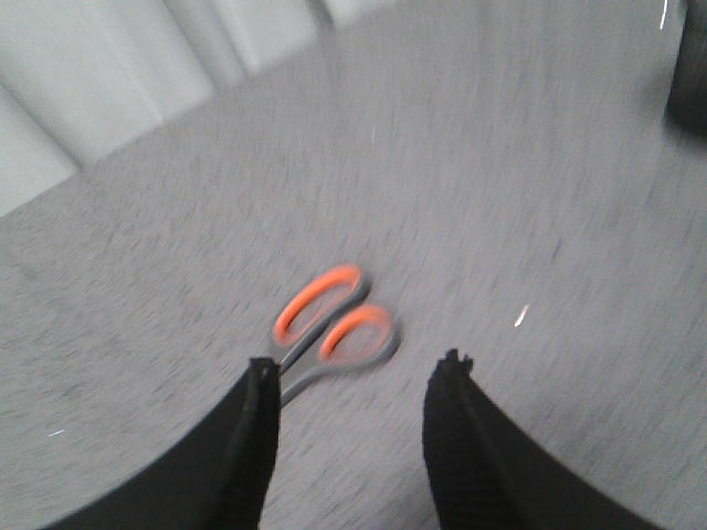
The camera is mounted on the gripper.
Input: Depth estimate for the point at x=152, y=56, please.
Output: 49.7 centimetres
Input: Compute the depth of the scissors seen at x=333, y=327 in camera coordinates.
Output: 33.7 centimetres
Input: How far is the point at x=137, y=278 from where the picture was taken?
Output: 41.1 centimetres
